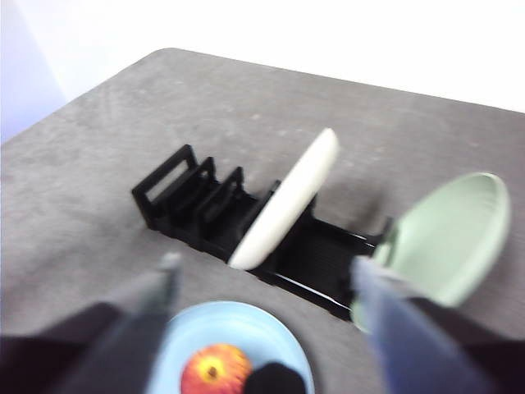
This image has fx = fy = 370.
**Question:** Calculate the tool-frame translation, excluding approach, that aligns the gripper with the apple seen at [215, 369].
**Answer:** left: 4.9 centimetres, down: 19.9 centimetres

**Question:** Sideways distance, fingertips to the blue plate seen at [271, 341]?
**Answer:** right: 0.3 centimetres

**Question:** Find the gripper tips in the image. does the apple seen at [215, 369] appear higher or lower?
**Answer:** lower

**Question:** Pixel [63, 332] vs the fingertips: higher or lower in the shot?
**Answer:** lower

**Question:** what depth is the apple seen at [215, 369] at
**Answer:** 34.0 centimetres

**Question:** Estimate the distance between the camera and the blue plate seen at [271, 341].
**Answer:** 41.5 centimetres

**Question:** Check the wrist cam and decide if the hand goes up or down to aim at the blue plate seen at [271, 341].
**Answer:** down

